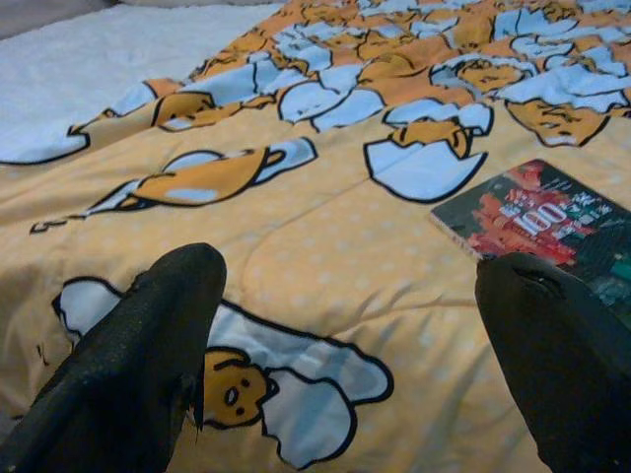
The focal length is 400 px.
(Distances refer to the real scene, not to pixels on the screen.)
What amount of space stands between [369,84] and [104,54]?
2.280ft

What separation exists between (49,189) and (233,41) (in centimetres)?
59.3

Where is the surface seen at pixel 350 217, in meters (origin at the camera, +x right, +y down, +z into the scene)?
(0.030, -0.020, 0.389)

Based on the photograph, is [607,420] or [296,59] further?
[296,59]

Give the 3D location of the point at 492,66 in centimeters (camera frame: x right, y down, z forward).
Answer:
(29.5, -29.3, 68.0)

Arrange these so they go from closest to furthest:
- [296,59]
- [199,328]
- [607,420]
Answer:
[607,420]
[199,328]
[296,59]

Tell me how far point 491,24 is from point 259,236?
0.761 m

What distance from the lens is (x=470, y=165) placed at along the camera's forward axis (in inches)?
17.32

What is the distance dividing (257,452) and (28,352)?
0.863 feet

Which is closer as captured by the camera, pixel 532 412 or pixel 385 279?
pixel 532 412

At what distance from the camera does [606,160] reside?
43.1 cm

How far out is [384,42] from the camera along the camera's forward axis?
2.708 ft

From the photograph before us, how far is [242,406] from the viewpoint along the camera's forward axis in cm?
34.7

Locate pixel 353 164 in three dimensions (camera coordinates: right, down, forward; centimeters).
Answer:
(3.9, -8.4, 45.6)

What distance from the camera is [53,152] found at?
1.650ft

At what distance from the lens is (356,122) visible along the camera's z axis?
0.531 meters

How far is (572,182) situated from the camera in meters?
0.390

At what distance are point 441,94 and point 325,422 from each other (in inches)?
18.91

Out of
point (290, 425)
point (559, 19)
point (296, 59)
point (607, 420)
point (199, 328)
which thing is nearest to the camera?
point (607, 420)

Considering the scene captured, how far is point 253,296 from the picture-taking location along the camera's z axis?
0.331 metres

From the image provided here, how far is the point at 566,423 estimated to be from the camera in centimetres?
6.9

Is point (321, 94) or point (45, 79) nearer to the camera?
point (321, 94)

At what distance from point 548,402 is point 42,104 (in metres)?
0.894
